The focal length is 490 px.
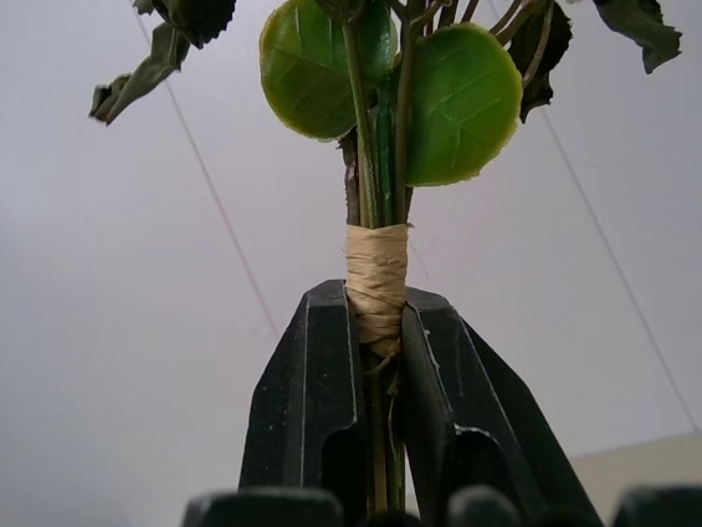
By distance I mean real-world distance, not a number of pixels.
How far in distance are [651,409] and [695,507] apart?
21.01 inches

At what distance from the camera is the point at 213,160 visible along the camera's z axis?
2.044 ft

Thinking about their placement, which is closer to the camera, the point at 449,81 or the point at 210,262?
the point at 449,81

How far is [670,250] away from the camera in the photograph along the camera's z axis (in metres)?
0.47

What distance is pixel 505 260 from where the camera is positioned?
52.1cm

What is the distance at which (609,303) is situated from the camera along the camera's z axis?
49.4 centimetres

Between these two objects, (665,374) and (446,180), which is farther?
(665,374)

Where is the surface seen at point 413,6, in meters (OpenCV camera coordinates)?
(0.011, -0.045, 0.085)

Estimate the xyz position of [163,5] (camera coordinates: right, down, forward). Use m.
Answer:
(-0.038, -0.053, 0.097)

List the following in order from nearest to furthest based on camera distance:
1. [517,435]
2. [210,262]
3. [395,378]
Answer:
[517,435] → [395,378] → [210,262]

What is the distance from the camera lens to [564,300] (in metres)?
0.51

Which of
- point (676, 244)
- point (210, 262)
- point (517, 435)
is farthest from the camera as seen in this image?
point (210, 262)

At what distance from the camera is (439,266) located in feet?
1.78

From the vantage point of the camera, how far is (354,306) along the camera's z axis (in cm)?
8.7

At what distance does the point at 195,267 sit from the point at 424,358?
623mm

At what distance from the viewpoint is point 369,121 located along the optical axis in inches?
3.46

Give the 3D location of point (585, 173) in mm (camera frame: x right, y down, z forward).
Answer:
(229, -88, 485)

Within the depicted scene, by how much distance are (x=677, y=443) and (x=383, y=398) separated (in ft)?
1.73

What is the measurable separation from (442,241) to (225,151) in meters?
0.30

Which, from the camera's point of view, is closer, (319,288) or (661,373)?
(319,288)

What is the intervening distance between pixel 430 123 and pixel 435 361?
4.3 centimetres

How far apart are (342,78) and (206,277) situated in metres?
0.60

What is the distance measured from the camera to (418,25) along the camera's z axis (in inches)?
3.36
